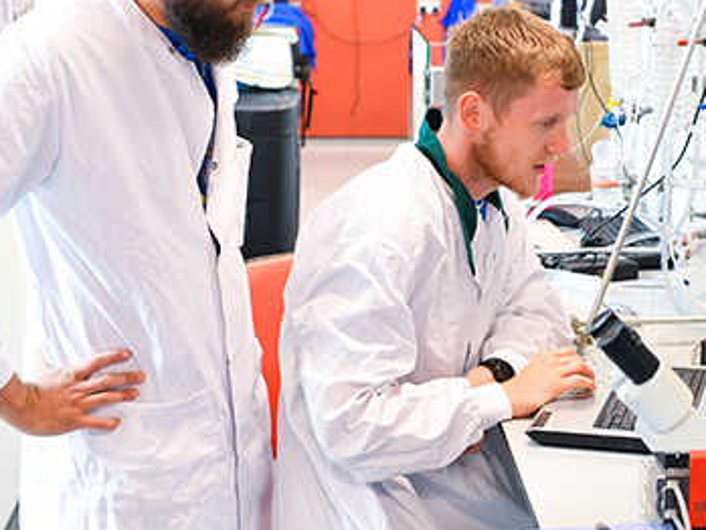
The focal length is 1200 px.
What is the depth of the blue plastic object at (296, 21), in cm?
669.9
